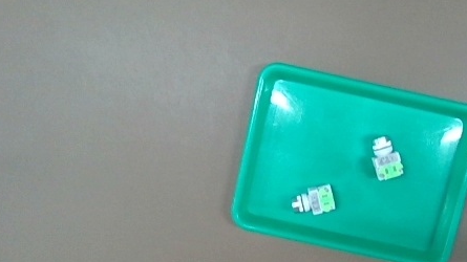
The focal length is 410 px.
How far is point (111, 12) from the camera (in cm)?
60.8
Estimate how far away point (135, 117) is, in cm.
62.7
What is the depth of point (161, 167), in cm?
63.5
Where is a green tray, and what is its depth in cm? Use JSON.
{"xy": [315, 123], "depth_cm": 62.1}
